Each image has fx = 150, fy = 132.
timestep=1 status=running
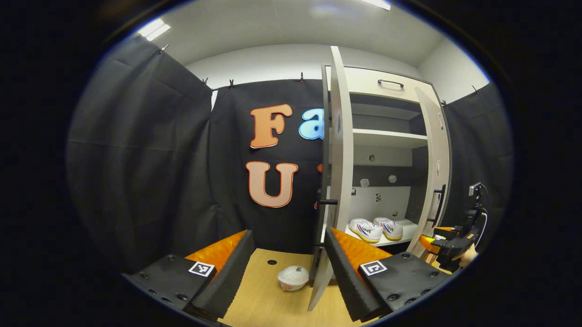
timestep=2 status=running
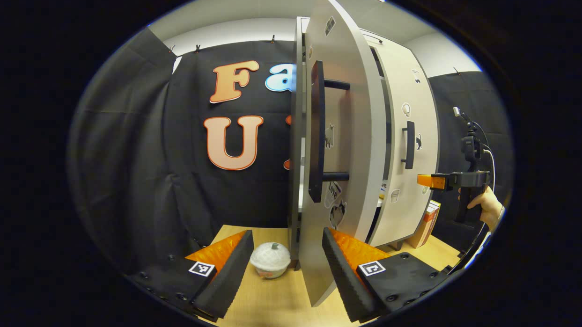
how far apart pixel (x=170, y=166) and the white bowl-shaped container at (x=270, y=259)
Roughly 69 centimetres in a straight line.

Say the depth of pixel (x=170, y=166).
That's 60 centimetres.

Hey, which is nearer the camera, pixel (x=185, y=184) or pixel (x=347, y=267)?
Pixel (x=347, y=267).

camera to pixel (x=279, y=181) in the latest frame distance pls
The depth is 77 centimetres.

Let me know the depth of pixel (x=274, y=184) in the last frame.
Roughly 77 centimetres.

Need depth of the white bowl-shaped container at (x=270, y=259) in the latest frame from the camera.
Somewhere near 35 centimetres.

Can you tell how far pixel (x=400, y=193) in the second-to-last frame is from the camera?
About 71 centimetres.

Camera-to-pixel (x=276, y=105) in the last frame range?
Looks like 71 centimetres.

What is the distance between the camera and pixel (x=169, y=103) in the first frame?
The camera is 55 centimetres from pixel (x=169, y=103) in the first frame.

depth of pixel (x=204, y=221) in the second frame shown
Roughly 78 centimetres from the viewpoint.

